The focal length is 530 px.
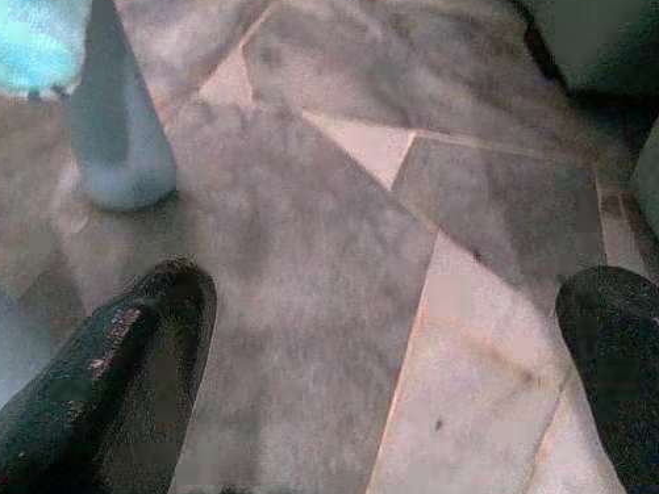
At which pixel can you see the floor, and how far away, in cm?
(317, 280), 54.1 cm

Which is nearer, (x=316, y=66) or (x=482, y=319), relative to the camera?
(x=482, y=319)

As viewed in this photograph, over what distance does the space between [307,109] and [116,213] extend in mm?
274

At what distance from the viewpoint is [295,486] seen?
420 millimetres

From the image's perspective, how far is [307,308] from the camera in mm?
520

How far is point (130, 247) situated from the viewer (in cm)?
54.5

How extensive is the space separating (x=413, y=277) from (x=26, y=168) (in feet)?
1.442

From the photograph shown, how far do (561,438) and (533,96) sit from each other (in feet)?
1.650

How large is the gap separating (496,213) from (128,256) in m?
0.412

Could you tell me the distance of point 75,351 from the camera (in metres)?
0.066

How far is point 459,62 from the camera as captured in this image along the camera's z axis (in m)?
0.794

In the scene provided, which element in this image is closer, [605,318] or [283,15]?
[605,318]

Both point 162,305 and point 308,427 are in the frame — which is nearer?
point 162,305

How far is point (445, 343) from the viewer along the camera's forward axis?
51.8cm

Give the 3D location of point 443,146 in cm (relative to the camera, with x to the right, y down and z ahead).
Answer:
(14.6, -12.9, 68.2)

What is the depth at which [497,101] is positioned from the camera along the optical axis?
2.474ft

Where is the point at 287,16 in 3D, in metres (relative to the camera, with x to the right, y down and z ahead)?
(-0.065, -0.351, 0.810)

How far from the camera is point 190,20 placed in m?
0.780
